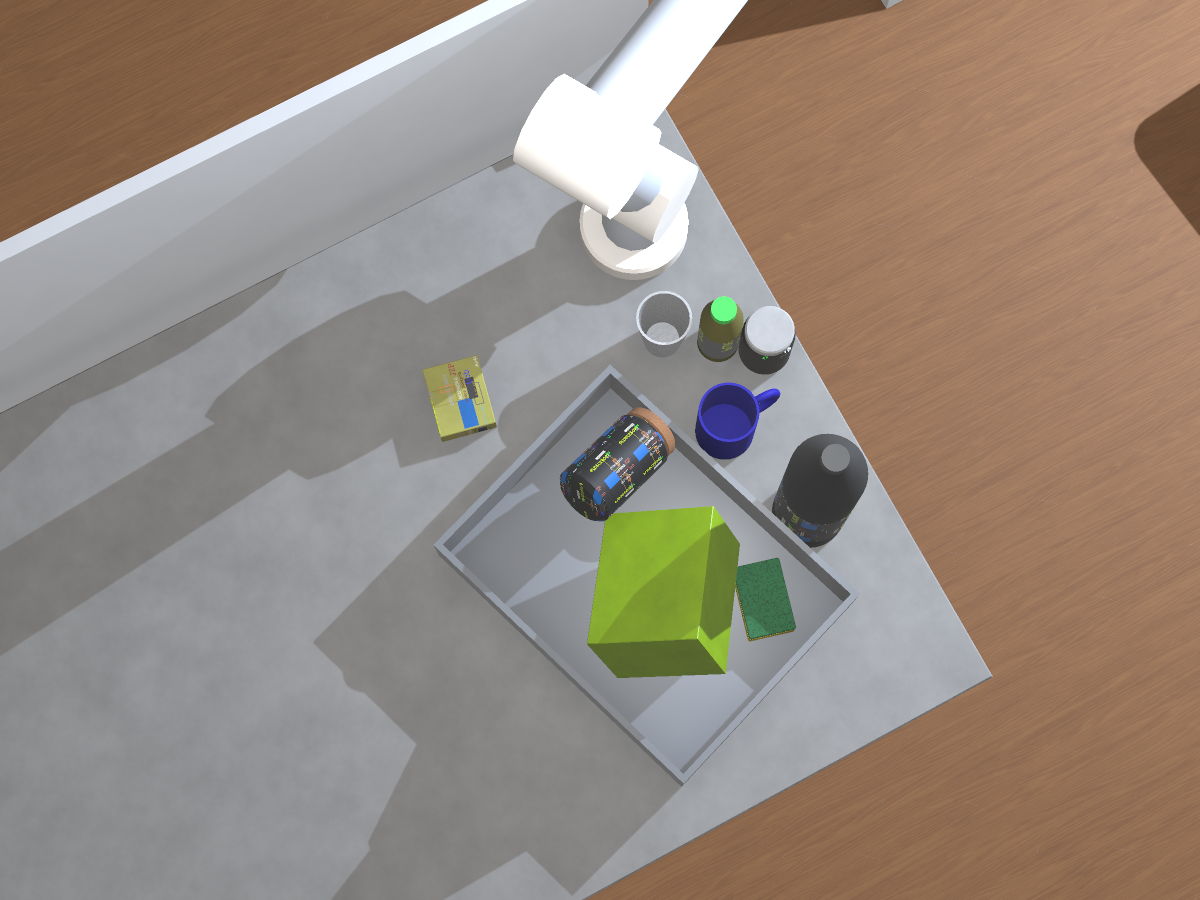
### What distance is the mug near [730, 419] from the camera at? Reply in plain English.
2.46 meters or so.

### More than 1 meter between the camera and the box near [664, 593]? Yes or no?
Yes.

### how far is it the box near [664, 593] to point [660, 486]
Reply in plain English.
~0.21 meters

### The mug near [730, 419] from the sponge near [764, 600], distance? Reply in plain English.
Looks like 0.23 meters.

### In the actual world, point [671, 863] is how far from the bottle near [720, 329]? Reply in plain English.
approx 1.22 meters

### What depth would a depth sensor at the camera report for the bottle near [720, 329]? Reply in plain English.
Around 2.37 meters.

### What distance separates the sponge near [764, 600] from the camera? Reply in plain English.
The sponge near [764, 600] sits about 2.39 meters away.

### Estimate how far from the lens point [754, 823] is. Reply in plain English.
Around 3.29 meters.

